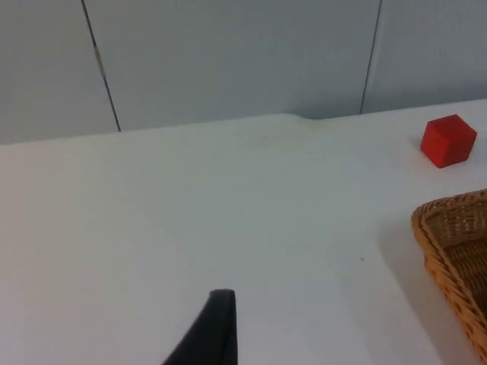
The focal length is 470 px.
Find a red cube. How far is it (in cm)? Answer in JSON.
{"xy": [447, 141], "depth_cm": 62.8}
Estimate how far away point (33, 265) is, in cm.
56.3
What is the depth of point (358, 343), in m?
0.479
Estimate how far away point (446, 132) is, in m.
0.637
